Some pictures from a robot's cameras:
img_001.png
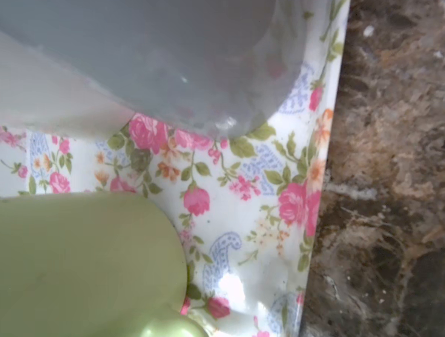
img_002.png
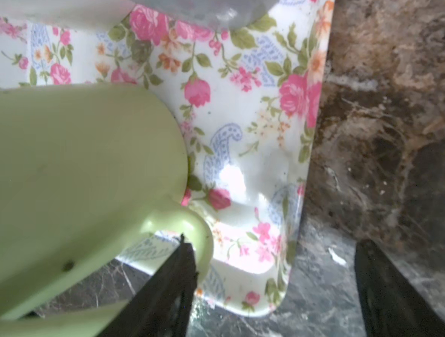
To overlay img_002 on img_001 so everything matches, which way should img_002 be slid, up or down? down
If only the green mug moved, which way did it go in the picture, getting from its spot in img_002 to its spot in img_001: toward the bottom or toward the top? toward the bottom
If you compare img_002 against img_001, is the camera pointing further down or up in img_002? down
